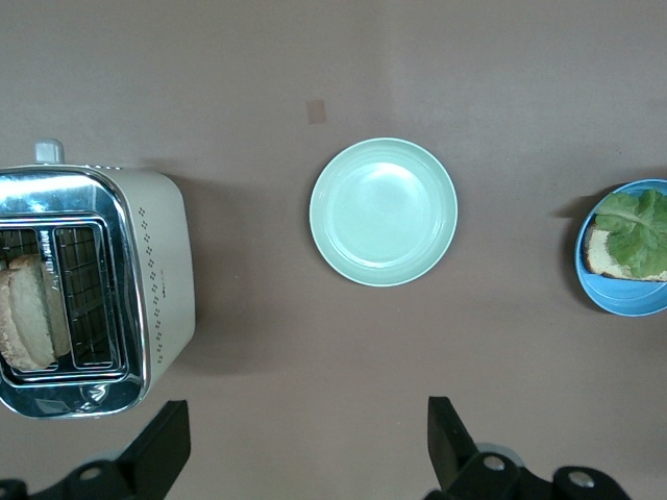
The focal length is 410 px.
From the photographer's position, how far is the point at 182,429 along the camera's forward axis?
0.146m

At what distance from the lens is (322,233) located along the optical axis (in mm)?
548

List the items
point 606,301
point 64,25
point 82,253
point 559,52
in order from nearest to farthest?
1. point 82,253
2. point 64,25
3. point 559,52
4. point 606,301

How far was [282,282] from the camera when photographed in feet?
1.885

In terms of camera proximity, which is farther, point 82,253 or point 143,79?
point 143,79

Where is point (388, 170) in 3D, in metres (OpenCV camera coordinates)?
(0.069, -0.114, 0.546)

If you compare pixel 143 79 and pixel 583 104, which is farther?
pixel 583 104

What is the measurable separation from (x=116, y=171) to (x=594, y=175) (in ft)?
2.029

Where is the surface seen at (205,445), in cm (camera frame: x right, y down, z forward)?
(-20.0, 29.2, 61.3)

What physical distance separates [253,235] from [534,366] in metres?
0.468

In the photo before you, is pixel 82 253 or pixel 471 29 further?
pixel 471 29

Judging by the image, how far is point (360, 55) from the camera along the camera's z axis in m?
0.527

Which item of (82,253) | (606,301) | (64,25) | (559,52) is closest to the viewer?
(82,253)

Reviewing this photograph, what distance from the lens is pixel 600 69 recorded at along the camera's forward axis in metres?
0.547

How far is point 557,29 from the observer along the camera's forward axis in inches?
21.06

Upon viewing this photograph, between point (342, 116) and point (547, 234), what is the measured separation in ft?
1.119

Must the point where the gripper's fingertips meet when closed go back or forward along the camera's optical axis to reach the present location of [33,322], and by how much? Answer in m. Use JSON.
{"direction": "forward", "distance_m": 0.198}

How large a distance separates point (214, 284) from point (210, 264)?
1.20 inches

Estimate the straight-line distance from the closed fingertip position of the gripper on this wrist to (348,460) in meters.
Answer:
0.537

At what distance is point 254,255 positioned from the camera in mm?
566

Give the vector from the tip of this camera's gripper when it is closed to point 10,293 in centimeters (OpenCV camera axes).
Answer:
(-26.8, -2.9, 17.8)

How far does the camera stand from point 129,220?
1.241 ft

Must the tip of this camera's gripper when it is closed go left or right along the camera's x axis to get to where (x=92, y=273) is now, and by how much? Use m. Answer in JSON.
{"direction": "left", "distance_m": 0.231}

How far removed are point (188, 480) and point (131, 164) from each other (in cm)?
48.3

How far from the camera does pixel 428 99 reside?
0.542 meters

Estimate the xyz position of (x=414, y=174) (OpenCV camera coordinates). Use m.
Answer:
(0.105, -0.108, 0.547)

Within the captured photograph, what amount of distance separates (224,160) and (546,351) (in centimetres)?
55.3
